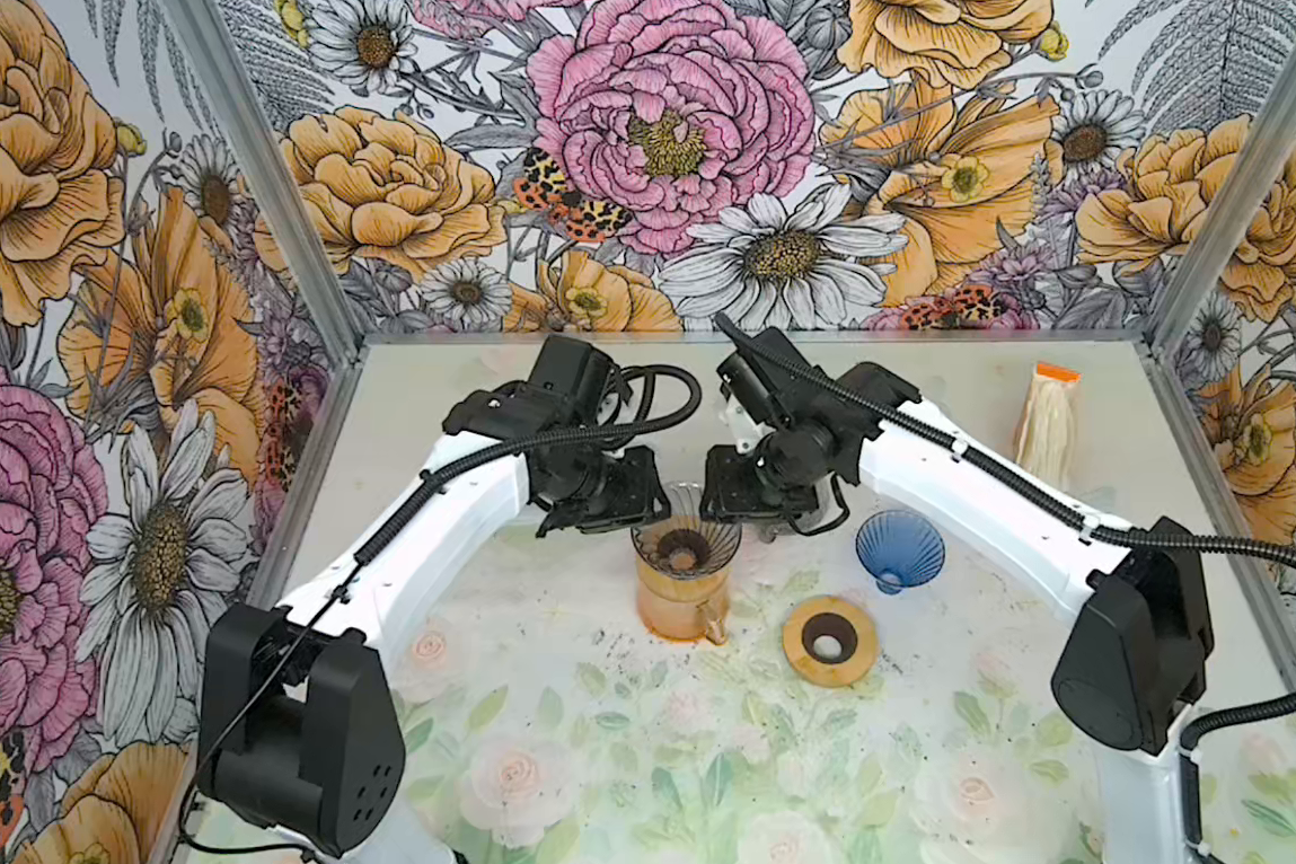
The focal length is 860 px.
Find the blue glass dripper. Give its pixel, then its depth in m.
(902, 548), 0.968 m
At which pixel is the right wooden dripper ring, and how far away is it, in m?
(831, 641), 0.939 m
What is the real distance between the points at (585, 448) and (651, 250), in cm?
50.4
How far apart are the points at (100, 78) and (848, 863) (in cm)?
100.4
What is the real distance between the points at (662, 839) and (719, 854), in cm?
5.5
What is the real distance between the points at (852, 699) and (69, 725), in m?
0.72
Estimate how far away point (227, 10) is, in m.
0.91
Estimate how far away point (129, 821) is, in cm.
81.7
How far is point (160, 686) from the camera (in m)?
0.86
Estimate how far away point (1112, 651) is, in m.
0.49
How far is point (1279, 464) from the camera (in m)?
1.04
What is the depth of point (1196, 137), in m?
1.04
